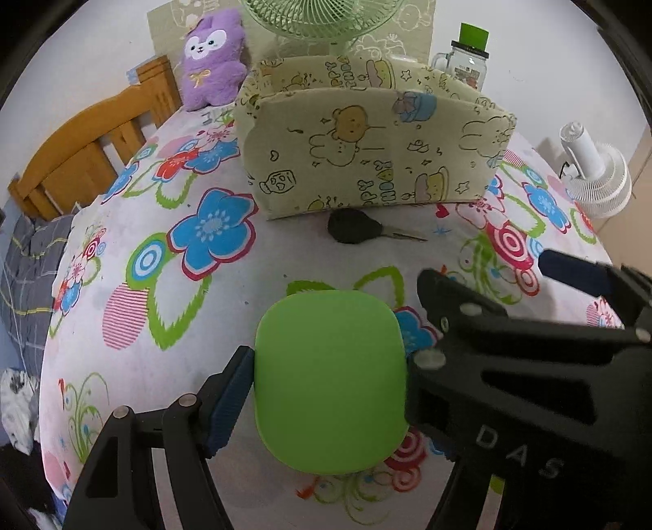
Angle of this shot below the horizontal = 57°
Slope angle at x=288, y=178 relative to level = 88°
